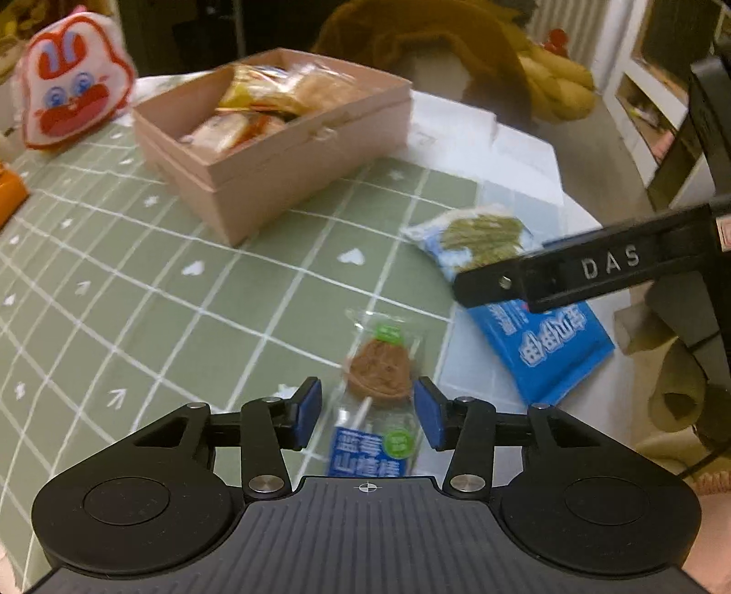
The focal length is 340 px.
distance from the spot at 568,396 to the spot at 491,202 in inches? 6.7
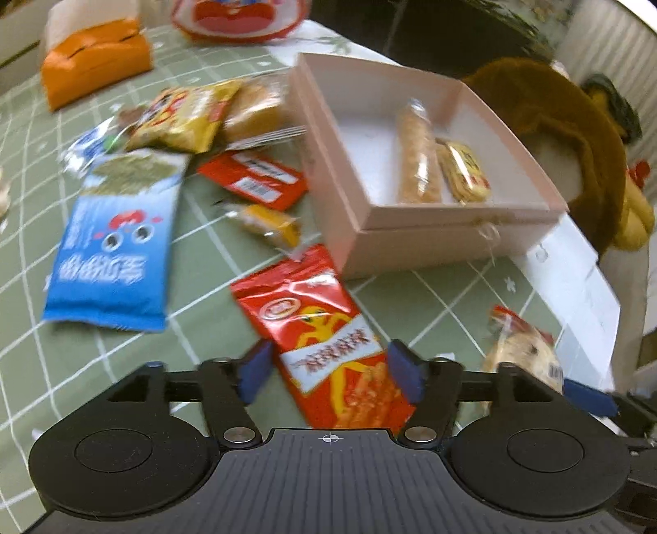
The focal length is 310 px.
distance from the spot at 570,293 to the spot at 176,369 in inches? 13.9
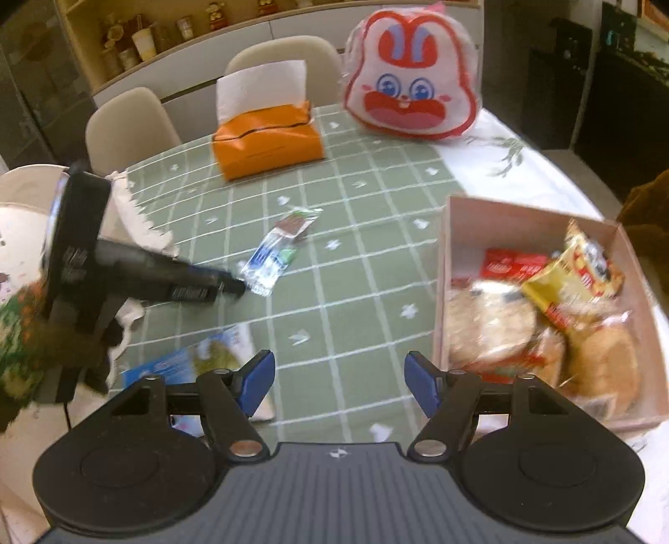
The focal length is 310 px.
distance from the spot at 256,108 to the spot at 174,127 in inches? 39.3
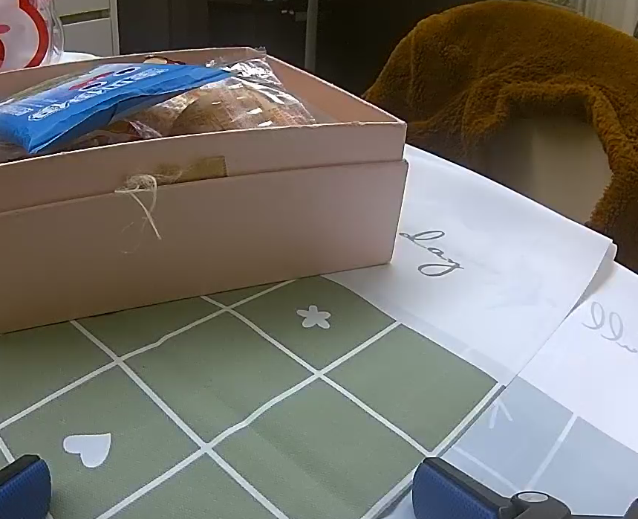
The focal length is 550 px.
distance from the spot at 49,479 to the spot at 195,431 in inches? 1.9
